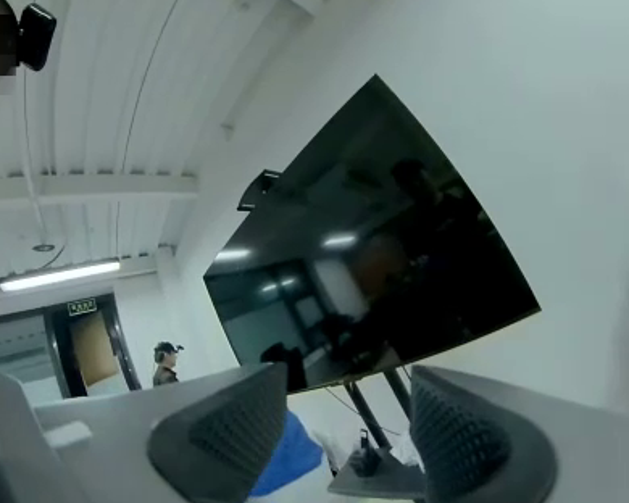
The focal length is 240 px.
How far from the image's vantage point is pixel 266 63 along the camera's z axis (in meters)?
1.430

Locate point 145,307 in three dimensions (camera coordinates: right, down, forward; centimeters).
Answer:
(-215.1, 69.2, 282.6)

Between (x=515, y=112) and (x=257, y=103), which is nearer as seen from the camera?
(x=515, y=112)

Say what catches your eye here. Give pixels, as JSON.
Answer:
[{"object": "open doorway", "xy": [92, 352]}]

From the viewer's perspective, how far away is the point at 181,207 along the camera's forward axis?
2.502 metres

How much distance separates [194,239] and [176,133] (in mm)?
1111

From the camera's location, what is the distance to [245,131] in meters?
1.655

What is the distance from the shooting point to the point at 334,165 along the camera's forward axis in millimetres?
655

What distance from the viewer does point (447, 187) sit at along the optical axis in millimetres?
467

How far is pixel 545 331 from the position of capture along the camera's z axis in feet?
2.026

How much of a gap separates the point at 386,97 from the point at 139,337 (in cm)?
340.8

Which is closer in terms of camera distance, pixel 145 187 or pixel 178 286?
pixel 145 187

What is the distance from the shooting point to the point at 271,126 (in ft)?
4.809

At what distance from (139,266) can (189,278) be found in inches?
34.54

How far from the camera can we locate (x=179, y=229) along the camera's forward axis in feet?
9.217

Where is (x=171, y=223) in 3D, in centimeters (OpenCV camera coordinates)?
(-165.7, -32.2, 268.3)

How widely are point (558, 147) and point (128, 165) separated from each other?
261.9 cm

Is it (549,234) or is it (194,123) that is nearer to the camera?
(549,234)
